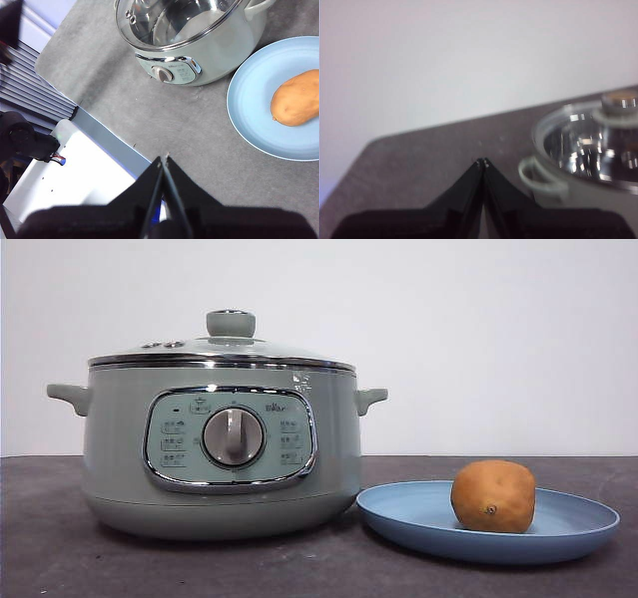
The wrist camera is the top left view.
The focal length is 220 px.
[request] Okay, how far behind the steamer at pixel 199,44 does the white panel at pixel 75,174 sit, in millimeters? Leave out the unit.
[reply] 200
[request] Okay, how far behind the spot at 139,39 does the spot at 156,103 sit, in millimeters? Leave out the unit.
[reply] 79
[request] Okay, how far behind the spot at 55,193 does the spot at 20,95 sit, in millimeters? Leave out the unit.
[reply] 872
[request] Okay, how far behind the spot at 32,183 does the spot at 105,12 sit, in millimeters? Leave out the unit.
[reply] 99
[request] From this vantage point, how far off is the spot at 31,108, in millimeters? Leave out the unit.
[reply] 1487
